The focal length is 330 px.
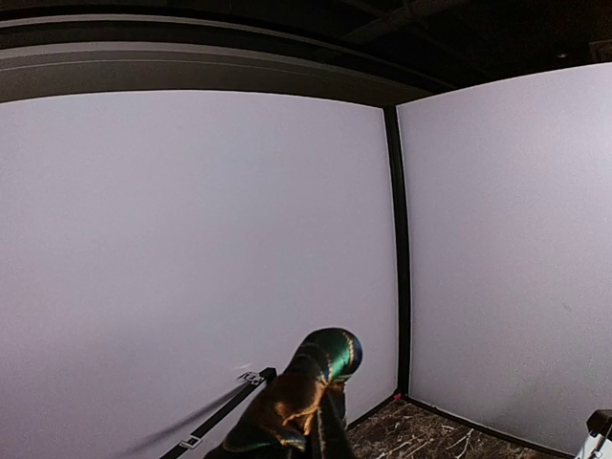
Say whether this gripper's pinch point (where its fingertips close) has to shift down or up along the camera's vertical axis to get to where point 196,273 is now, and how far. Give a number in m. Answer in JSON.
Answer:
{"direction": "down", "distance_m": 0.030}

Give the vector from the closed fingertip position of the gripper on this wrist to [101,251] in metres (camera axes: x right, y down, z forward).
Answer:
(-0.346, -0.018, 0.413)

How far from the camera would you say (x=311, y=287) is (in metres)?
0.781

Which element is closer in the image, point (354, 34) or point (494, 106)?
point (494, 106)

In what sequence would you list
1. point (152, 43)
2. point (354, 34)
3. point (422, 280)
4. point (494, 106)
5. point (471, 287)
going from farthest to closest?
point (354, 34)
point (152, 43)
point (422, 280)
point (471, 287)
point (494, 106)

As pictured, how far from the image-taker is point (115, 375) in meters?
0.513

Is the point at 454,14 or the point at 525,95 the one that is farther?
the point at 454,14

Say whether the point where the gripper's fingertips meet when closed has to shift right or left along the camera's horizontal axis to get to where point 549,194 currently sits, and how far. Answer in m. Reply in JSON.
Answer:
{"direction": "right", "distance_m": 0.571}

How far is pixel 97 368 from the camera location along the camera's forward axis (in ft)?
1.615

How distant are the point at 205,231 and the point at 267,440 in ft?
1.914

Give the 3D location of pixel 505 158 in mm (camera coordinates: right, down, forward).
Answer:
(502, -175, 672)

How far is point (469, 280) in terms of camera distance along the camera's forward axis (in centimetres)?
81.1

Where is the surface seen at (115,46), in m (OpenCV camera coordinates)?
(-1.473, -1.485, 2.076)

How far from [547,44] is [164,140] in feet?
12.477

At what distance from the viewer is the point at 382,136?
3.037 ft

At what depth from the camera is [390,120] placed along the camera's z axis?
924 millimetres

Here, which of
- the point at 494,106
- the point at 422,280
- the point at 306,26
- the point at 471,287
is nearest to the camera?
the point at 494,106

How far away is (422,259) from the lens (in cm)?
94.1

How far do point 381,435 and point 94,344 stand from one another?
2.580ft

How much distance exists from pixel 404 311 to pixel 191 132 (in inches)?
32.08

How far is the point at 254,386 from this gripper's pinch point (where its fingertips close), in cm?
63.4

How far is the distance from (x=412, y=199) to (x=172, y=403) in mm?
830

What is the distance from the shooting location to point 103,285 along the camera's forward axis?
507 millimetres

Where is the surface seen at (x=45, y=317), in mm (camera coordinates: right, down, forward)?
(-440, 152, 441)

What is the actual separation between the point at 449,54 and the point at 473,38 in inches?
15.46

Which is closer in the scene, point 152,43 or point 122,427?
point 122,427

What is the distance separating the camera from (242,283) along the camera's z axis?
2.204ft
